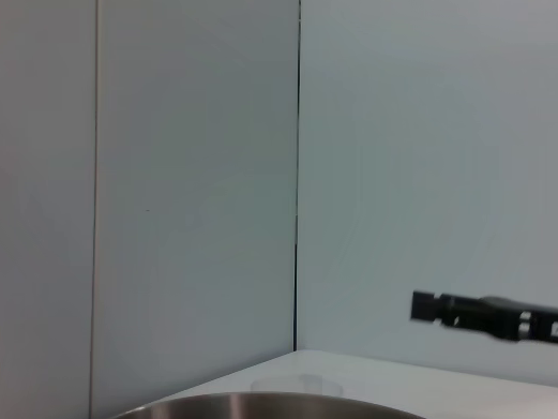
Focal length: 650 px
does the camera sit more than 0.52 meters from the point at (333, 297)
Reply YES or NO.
YES
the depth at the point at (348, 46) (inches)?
36.9 inches
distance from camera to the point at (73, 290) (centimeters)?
61.4 centimeters
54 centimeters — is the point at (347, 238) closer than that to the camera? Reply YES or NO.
NO
